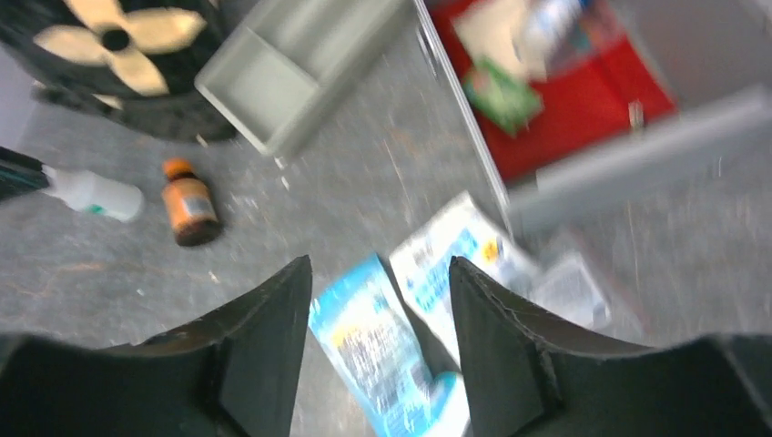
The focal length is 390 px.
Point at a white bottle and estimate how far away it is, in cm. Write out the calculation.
Position in the image: (95, 195)
Edge pixels: (87, 211), (96, 174)
Apparent size = √((96 - 87)² + (211 - 174)²) = 38 px
True size ≈ 4.3 cm
Distance = focal length × true size / apparent size = 390 × 4.3 / 38 = 44.1 cm
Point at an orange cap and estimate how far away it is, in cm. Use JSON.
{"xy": [177, 166], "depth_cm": 43.3}
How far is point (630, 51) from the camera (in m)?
0.315
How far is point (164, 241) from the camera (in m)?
0.460
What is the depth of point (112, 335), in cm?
45.6
